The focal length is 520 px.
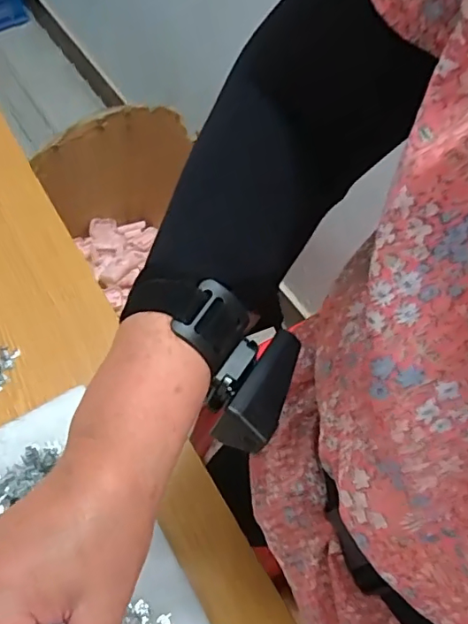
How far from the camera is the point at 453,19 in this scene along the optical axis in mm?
245

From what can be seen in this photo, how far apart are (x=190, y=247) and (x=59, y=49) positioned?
2183 mm

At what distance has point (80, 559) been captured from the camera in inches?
7.59

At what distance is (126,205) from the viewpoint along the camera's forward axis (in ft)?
4.969

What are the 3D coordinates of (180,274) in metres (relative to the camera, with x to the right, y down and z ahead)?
(-0.031, -0.016, 0.278)

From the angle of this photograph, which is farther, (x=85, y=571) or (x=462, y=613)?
(x=462, y=613)

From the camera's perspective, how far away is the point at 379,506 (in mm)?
248

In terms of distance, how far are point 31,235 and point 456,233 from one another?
675 millimetres

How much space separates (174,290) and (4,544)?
148 millimetres

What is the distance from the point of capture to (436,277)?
0.208m

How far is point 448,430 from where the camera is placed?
0.731 feet

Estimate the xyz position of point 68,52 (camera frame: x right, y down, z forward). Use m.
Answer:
(-0.665, -0.943, 2.171)

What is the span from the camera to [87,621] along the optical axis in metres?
0.189

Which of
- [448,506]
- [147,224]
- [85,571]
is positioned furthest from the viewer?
[147,224]

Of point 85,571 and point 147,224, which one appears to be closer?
point 85,571

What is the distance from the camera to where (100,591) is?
0.640 ft

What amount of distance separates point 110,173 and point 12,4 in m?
1.262

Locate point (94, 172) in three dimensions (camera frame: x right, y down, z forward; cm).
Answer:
(-36.4, -32.6, 135.9)

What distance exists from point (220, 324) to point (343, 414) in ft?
0.240

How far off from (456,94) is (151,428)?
163 mm

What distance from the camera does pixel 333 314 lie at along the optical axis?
1.118 ft

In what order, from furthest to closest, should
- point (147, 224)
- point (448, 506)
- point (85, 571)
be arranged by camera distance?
point (147, 224), point (448, 506), point (85, 571)
